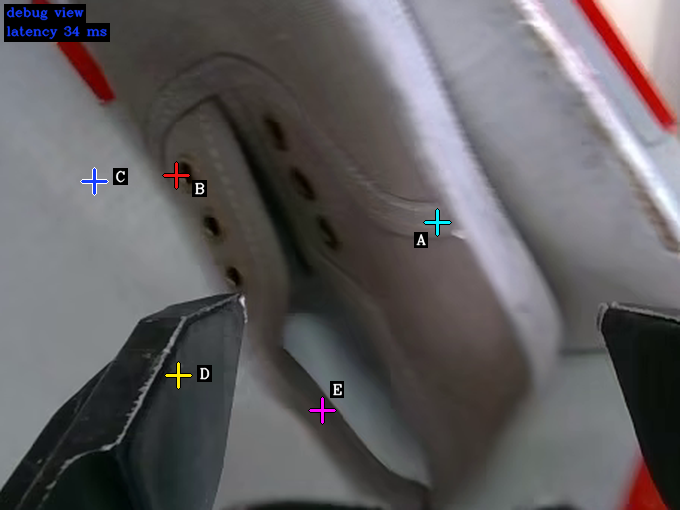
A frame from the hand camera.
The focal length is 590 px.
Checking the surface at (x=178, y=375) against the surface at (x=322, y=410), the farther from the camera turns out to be the surface at (x=322, y=410).
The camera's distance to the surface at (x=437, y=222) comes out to ten centimetres.
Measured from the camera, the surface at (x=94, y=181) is fourteen centimetres away.
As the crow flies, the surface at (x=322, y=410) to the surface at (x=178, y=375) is seven centimetres.
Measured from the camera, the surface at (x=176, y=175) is fourteen centimetres away.
